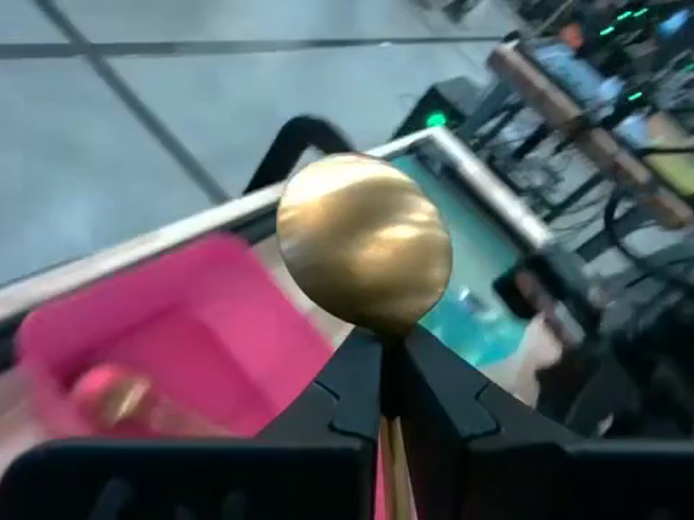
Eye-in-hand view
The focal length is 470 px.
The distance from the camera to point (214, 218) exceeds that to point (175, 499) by three hundred eighteen millimetres.
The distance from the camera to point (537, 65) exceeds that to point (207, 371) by one thousand one hundred sixty-nine millimetres.
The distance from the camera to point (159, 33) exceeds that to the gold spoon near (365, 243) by one thousand nine hundred twenty-three millimetres.
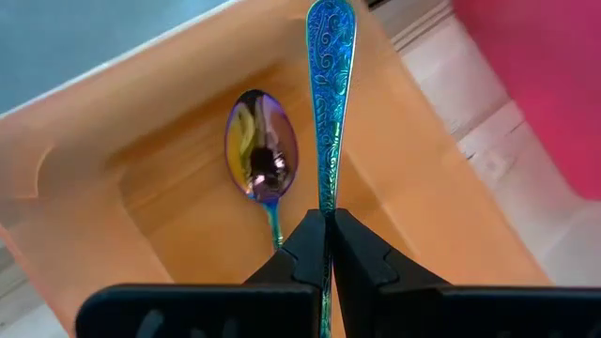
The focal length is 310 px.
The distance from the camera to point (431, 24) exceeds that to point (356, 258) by one hundred nineteen millimetres.
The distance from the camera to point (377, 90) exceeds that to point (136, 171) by thirty-two millimetres.
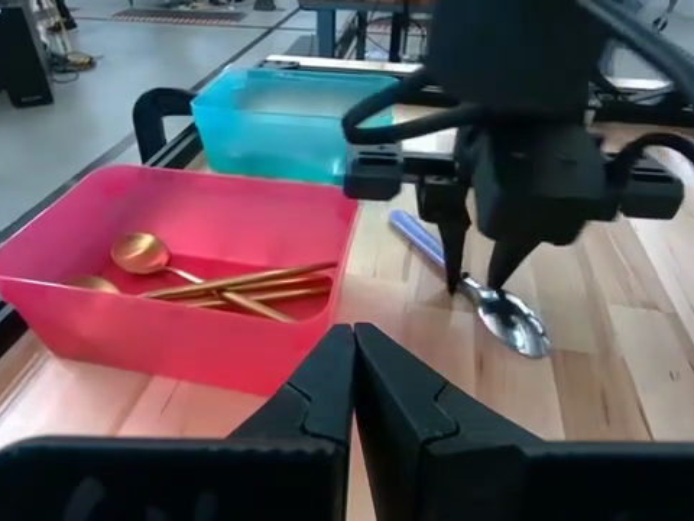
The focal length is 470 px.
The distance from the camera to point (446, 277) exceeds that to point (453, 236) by forty-eight millimetres.
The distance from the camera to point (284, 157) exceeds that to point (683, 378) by one hundred fifty-one millimetres.
